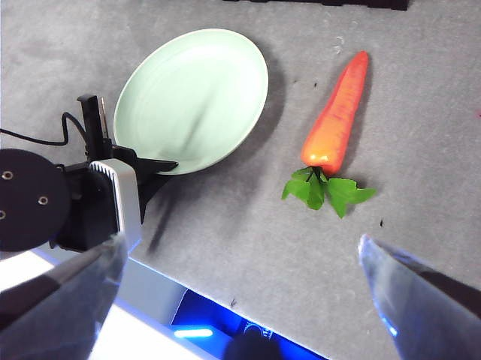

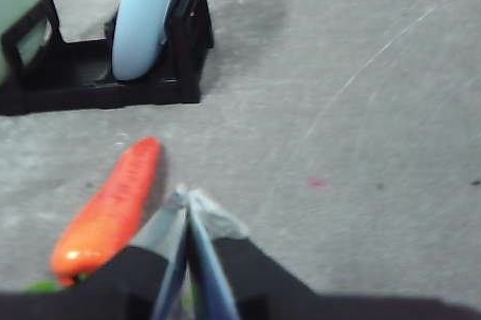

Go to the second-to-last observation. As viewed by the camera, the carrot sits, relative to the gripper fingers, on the right.
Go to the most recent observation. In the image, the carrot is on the left.
